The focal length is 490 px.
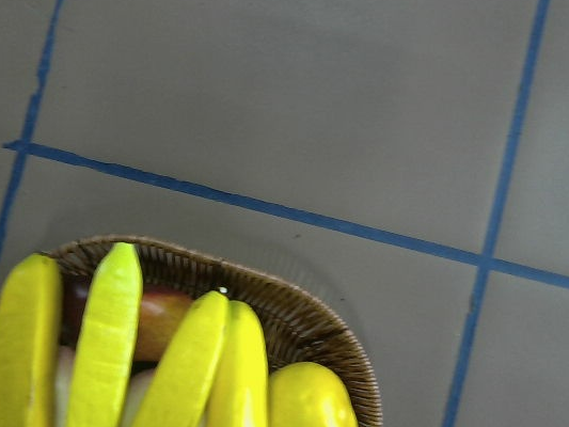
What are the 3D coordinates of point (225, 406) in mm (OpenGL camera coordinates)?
(-39, -128, -329)

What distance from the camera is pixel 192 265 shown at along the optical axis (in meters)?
0.381

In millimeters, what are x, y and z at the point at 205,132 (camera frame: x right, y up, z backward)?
(-67, 69, -417)

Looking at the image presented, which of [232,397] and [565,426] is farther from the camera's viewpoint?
[565,426]

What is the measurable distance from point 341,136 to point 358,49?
0.249 feet

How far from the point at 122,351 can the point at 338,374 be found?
170 mm

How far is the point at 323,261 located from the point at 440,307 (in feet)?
0.347

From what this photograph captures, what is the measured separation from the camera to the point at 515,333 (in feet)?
1.401

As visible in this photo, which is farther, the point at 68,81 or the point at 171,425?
the point at 68,81

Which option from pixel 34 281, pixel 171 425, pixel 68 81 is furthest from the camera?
pixel 68 81

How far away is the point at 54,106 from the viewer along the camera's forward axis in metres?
0.411

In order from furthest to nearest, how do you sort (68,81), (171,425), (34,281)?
(68,81), (34,281), (171,425)

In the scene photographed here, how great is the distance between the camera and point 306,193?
1.377 ft

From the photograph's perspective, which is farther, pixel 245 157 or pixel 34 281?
pixel 245 157

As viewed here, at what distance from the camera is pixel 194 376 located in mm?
319

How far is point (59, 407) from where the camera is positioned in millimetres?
326

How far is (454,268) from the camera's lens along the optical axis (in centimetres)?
42.4

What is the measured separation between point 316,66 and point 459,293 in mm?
227

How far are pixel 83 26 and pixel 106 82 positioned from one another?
5.3cm

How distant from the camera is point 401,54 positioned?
16.73 inches

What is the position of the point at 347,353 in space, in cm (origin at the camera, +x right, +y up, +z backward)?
(4.8, -10.7, -38.1)

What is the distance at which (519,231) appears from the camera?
0.427 metres

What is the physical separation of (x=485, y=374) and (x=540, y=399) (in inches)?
2.05
